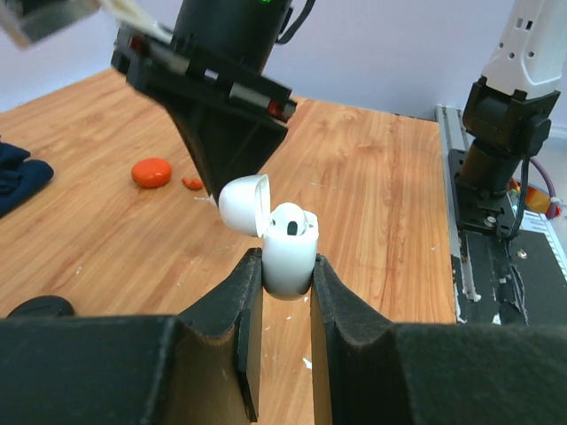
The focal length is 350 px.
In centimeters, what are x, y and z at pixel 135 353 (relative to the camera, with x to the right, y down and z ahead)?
(-1.4, 1.3, 3.2)

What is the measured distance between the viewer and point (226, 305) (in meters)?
0.086

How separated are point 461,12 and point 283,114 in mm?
594

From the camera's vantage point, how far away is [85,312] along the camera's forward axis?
0.295 metres

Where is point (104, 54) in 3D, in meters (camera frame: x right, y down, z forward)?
(-0.419, -0.366, 0.776)

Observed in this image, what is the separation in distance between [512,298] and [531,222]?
15.0 centimetres

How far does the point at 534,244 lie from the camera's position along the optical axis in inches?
15.69

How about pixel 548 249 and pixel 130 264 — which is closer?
pixel 130 264

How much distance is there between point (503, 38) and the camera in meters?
0.360

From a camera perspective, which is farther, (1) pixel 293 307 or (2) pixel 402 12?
(2) pixel 402 12

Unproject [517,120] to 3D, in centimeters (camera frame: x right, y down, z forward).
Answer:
(25.1, -10.4, 37.5)

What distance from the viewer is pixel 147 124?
0.567m

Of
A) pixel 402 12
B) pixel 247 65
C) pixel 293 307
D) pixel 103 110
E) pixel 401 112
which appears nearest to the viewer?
pixel 293 307

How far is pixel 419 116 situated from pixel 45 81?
758 millimetres

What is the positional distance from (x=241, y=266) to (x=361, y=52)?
71.1 centimetres

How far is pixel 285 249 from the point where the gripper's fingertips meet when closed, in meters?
0.032

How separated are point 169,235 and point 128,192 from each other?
0.329 feet

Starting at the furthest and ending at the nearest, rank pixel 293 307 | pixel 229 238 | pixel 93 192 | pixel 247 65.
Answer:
pixel 93 192
pixel 229 238
pixel 247 65
pixel 293 307

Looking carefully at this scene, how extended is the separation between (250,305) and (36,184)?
434 mm

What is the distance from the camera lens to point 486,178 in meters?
0.444

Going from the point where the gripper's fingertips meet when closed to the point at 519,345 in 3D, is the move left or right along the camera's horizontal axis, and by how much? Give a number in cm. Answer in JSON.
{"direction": "right", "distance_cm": 2.3}

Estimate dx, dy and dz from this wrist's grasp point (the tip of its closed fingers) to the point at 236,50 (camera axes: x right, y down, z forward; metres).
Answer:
(-0.028, -0.109, 0.041)

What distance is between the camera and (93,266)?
0.333 m

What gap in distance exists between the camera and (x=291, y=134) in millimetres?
576

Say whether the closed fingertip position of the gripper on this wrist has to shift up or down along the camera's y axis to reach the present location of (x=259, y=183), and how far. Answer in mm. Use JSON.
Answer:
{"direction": "up", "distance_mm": 30}

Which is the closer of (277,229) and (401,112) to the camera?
(277,229)

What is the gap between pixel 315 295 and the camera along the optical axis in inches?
3.71
